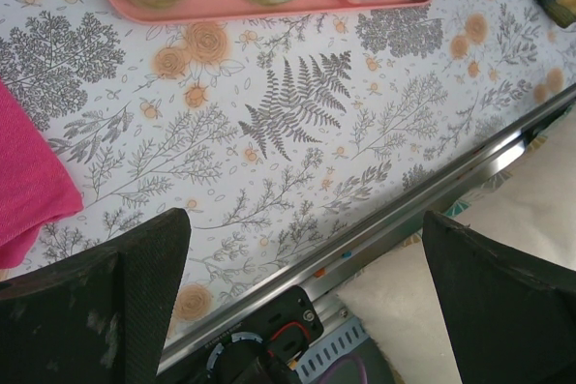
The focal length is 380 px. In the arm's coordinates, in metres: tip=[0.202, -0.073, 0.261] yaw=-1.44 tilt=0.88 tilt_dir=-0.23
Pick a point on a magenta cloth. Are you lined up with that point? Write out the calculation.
Magenta cloth: pixel (37, 193)
Where the gripper would land if it went straight down: (208, 172)
Gap right in the image ≈ -0.143 m
Gap up in the image ≈ -0.010 m
Image right, in the arm's axes = (cos(yaw), sin(yaw)) = (cos(-1.44), sin(-1.44)) = (0.130, -0.991)
Image up, in the arm's axes = (-sin(yaw), cos(yaw)) = (0.991, 0.130)
Move = gap right × image right + gap up × image up = -0.143 × (0.130, -0.991) + (-0.010) × (0.991, 0.130) = (-0.028, 0.140) m
New position = tip + move = (0.202, -0.073) + (-0.028, 0.140) = (0.174, 0.067) m
Length of the move = √((-0.028)² + 0.140²) = 0.143 m
Lined up (within 0.02 m)? 0.143 ≥ 0.02, so no
